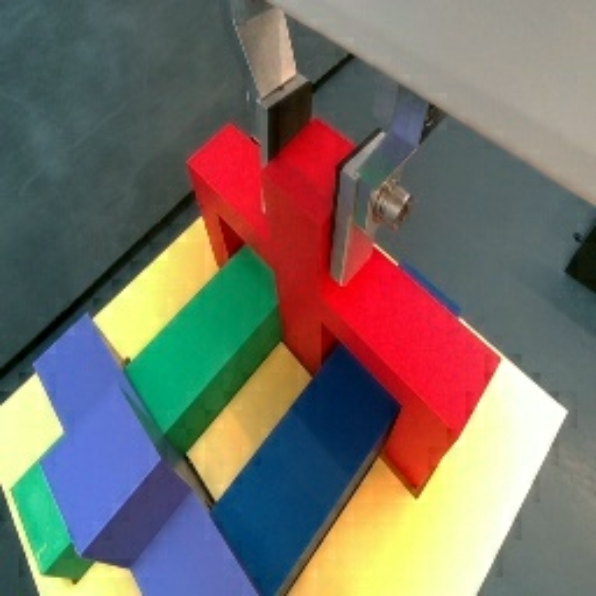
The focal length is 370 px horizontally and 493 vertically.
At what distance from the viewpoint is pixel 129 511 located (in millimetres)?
119

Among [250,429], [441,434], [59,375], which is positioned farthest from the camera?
[250,429]

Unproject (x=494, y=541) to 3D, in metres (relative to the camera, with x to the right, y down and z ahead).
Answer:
(0.093, 0.082, 0.164)

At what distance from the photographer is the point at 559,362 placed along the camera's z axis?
0.823ft

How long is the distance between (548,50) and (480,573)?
0.17 meters

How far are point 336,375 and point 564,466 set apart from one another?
0.16m

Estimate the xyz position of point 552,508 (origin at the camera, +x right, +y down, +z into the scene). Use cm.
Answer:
(15.6, 9.3, 21.4)

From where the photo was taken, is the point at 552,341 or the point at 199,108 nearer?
the point at 552,341

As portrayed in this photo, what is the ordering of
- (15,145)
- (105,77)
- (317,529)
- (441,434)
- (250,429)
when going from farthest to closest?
(105,77) > (15,145) > (250,429) > (317,529) > (441,434)

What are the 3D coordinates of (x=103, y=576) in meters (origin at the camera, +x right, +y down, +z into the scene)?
(-0.090, 0.100, 0.174)

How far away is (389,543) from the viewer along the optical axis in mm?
168

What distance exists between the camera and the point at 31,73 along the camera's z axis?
28.0cm

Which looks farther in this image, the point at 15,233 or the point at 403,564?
the point at 15,233

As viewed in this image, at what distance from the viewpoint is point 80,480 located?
117 millimetres

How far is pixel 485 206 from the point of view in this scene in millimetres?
315

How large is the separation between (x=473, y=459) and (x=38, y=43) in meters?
0.37

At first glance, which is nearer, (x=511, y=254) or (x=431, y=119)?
(x=431, y=119)

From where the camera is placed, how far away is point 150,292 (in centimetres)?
24.0

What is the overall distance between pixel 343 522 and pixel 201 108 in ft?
0.96

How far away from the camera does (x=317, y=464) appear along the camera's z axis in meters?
0.16

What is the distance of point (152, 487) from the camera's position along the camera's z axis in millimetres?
123

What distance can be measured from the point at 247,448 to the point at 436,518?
0.10m

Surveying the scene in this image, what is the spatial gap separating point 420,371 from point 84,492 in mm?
117
